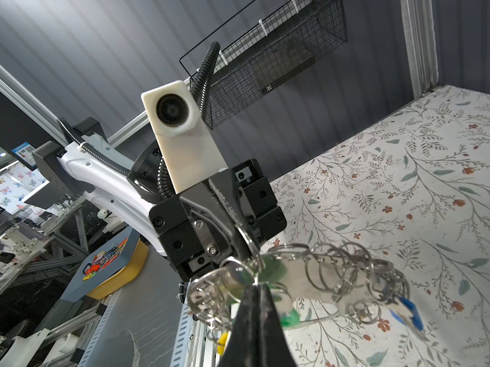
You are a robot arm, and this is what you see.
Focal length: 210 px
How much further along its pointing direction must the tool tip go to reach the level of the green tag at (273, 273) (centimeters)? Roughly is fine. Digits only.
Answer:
1
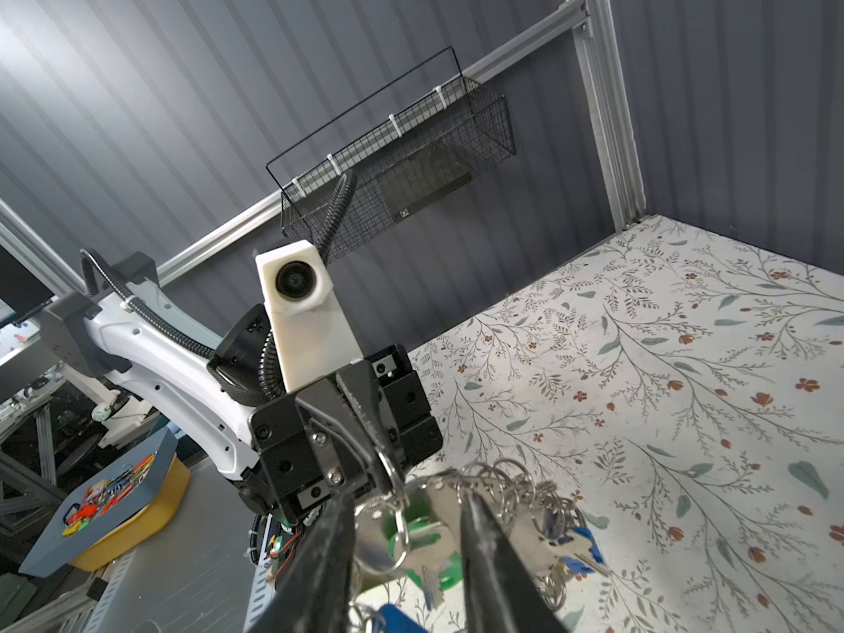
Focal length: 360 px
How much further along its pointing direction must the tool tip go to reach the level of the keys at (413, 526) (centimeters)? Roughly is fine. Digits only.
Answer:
2
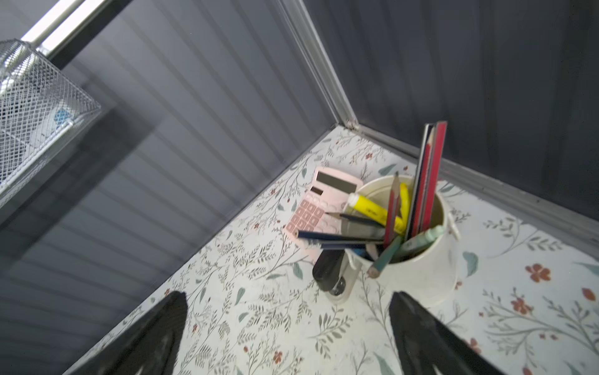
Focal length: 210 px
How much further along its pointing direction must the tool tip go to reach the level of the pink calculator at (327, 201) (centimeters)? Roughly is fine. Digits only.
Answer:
26
